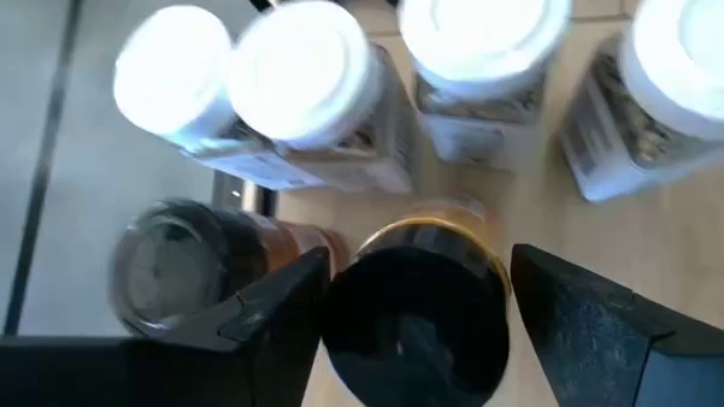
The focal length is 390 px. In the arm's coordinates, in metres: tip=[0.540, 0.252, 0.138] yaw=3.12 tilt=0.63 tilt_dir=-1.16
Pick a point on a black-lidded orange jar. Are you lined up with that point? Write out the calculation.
Black-lidded orange jar: at (416, 317)
Going straight down, the gripper lands at: (423, 261)
Gap right in the picture ≈ 0.004 m
Gap up in the picture ≈ -0.012 m
Picture right, in the arm's axes = (cos(yaw), sin(yaw)) = (cos(3.12), sin(3.12)) = (-1.000, 0.022)
Picture up, in the arm's axes = (-sin(yaw), cos(yaw)) = (-0.022, -1.000)
Move = gap right · picture right + gap up · picture up = 0.004 · (-1.000, 0.022) + (-0.012) · (-0.022, -1.000) = (-0.004, 0.012) m
Goal = tip + move = (0.540, 0.252) + (-0.004, 0.012) = (0.536, 0.264) m
Length of the move = √((-0.004)² + 0.012²) = 0.013 m
Lined up (within 0.02 m)? 0.013 < 0.02, so yes
